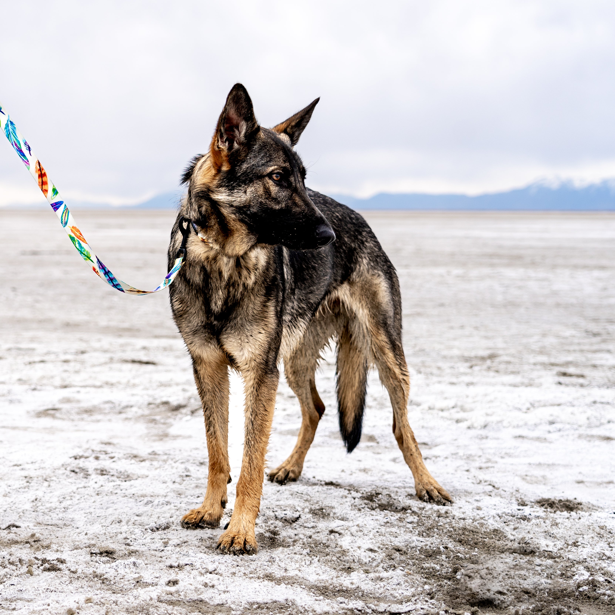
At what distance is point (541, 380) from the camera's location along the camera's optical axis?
657 cm

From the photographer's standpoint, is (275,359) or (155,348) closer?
(275,359)

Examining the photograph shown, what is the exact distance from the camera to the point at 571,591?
291 centimetres

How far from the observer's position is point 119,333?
897cm

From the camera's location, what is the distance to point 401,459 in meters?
4.73

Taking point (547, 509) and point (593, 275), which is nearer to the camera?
point (547, 509)

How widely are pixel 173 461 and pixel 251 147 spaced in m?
2.31

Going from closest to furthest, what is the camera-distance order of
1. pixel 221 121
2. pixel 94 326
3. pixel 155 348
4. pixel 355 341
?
pixel 221 121, pixel 355 341, pixel 155 348, pixel 94 326

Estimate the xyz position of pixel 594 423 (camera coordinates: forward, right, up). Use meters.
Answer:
(5.21, 2.41, -0.97)

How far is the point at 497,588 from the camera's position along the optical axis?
9.65 feet

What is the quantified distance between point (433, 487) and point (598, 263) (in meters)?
17.4

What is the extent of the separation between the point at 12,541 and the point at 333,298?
8.38 ft

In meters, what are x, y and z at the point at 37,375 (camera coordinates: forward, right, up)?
(6.43, -2.80, -0.71)

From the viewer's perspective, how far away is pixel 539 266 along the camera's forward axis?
18406 millimetres

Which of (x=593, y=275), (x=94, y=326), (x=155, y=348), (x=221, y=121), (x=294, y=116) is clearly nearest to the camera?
(x=221, y=121)

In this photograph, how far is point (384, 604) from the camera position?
9.11 ft

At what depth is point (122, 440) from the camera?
477cm

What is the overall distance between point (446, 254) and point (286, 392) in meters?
17.1

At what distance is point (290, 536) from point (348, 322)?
1.80m

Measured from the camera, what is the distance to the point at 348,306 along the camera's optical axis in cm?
463

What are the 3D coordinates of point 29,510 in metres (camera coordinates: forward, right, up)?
(3.58, -1.61, -1.18)

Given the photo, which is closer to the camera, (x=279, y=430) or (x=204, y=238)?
(x=204, y=238)

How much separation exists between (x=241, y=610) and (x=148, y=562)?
641 mm
